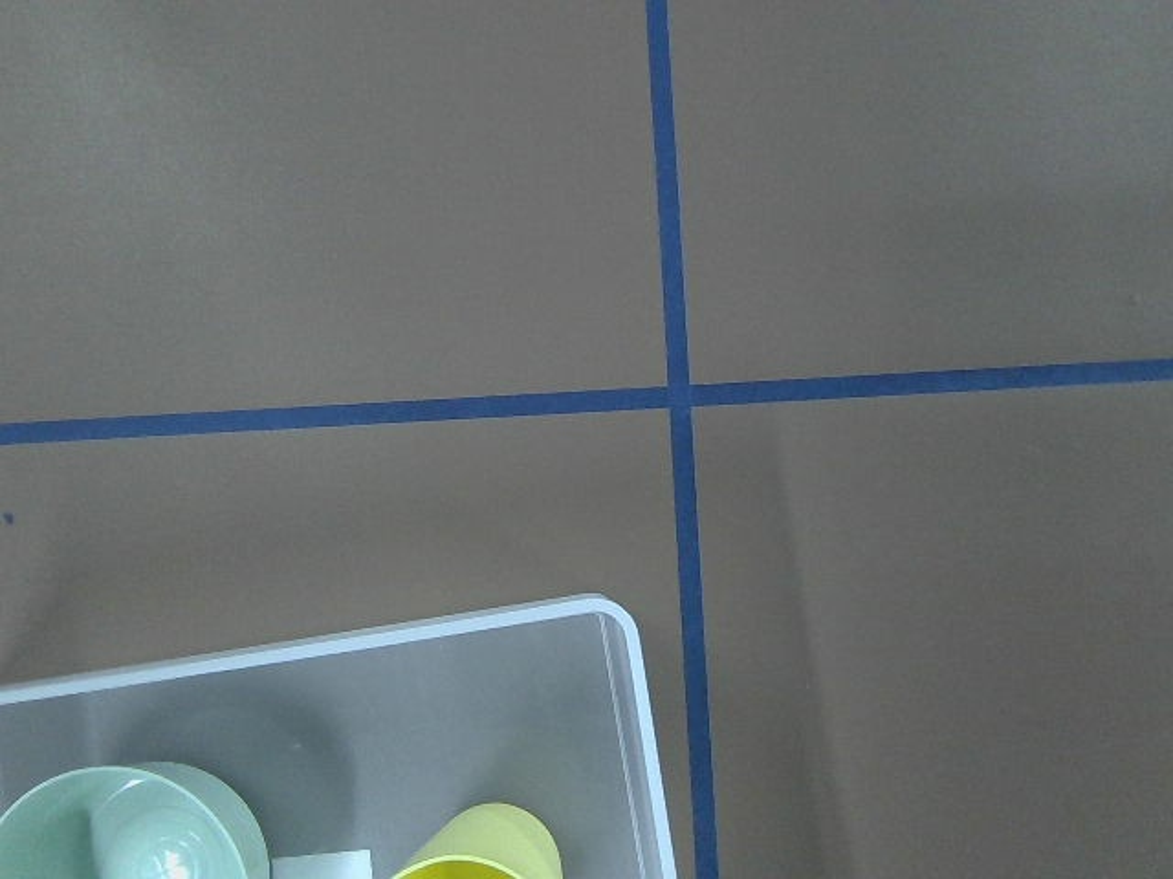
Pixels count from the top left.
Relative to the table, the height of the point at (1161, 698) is 0.0 in.
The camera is 15.4 in above the table.
